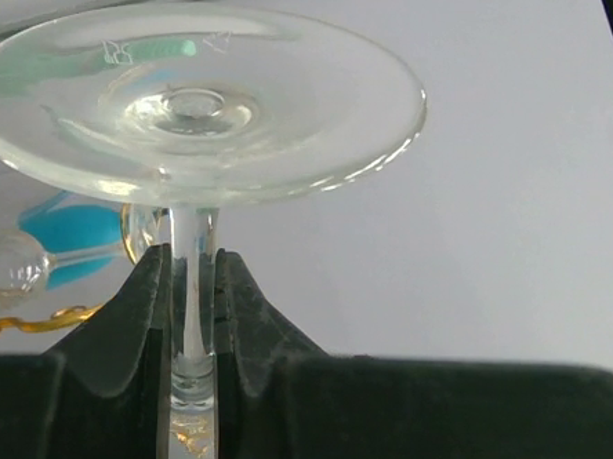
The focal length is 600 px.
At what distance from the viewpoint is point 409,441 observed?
1.33 inches

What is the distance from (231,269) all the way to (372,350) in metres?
0.686

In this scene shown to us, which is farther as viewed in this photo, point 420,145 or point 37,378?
point 420,145

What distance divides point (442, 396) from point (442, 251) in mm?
788

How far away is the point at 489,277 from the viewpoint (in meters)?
0.809

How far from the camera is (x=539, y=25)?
83.9cm

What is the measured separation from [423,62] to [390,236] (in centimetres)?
23.8

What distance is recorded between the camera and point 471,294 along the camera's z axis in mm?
806

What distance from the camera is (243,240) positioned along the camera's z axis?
0.792 metres

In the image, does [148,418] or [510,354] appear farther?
[510,354]

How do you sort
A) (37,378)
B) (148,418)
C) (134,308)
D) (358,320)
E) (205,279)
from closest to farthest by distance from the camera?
(37,378), (148,418), (134,308), (205,279), (358,320)

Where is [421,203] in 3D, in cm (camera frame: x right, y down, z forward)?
(14.5, -3.5, 81.0)

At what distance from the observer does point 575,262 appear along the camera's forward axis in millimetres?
818

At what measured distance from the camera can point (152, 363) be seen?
8.3 cm

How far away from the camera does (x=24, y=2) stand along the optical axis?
715 mm

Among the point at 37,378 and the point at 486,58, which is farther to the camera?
the point at 486,58

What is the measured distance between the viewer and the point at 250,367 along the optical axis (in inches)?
3.06

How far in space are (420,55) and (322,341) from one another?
1.315ft

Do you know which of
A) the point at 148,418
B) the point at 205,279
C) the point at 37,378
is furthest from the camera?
the point at 205,279

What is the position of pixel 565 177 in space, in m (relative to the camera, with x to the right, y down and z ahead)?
(0.325, -0.069, 0.826)

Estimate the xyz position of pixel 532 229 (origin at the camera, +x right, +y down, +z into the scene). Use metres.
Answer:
(0.280, -0.002, 0.817)

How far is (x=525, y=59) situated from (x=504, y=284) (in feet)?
0.976

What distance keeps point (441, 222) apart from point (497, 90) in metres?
0.193
